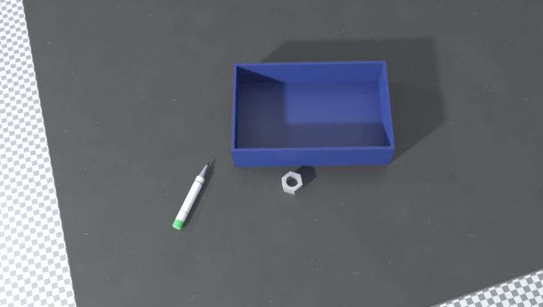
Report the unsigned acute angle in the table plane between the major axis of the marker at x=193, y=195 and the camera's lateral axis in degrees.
68

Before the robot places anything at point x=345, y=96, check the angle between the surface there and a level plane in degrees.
0

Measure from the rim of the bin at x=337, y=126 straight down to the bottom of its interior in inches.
2

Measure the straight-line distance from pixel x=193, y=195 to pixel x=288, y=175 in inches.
5

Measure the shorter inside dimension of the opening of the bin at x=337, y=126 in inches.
5

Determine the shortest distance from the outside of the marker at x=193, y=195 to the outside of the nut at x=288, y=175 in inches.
4

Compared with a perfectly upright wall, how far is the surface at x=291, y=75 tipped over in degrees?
0

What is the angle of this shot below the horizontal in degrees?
66

